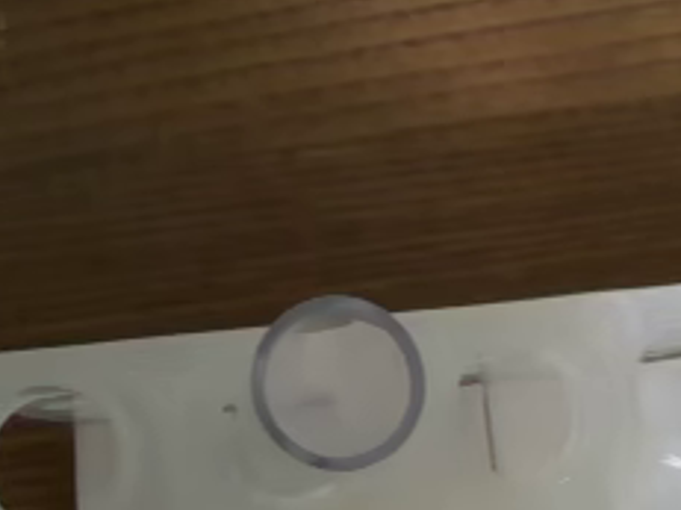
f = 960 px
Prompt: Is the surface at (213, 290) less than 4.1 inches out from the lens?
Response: No.

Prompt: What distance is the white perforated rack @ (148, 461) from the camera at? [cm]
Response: It's roughly 12.9 centimeters from the lens.

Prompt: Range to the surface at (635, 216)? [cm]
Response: About 23.3 centimeters.

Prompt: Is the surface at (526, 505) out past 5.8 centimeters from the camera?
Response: Yes.

